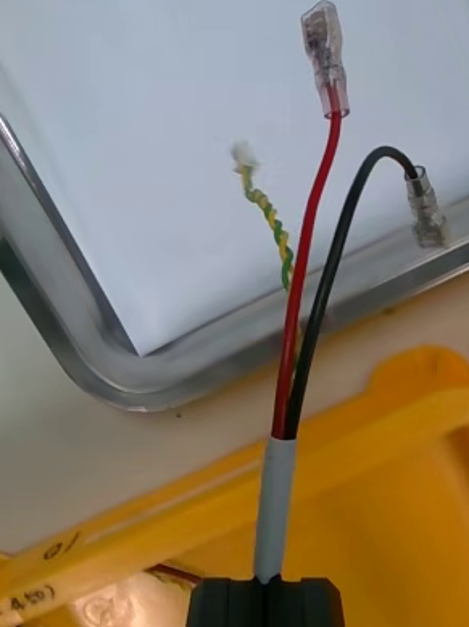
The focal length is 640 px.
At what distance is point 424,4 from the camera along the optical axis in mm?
243

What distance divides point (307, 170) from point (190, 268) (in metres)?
0.067

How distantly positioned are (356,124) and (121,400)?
15.3cm

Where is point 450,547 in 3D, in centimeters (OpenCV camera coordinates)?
(10.8, 11.6, 31.5)

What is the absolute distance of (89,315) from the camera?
0.936ft

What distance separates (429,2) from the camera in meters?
0.243

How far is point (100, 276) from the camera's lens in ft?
0.949

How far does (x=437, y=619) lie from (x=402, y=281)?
0.190 m

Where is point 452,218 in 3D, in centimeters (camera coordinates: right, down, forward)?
(9.1, -4.0, 26.2)

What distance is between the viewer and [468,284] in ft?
0.909

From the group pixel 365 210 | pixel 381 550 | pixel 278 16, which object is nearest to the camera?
pixel 278 16

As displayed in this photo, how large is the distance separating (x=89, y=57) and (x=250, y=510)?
19.2cm

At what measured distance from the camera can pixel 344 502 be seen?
1.027 feet

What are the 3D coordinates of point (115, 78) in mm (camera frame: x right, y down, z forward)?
(-49, -98, 262)

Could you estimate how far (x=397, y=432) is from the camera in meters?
0.227

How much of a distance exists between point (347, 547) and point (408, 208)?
6.74 inches

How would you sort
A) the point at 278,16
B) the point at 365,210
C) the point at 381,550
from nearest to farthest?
the point at 278,16 → the point at 365,210 → the point at 381,550

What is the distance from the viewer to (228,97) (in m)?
0.261

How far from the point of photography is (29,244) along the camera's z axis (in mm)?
268

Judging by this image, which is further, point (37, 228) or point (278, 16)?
point (37, 228)

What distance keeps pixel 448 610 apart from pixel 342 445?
0.159 metres

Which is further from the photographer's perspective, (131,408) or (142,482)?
(142,482)

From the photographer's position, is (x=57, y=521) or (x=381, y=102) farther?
(x=57, y=521)
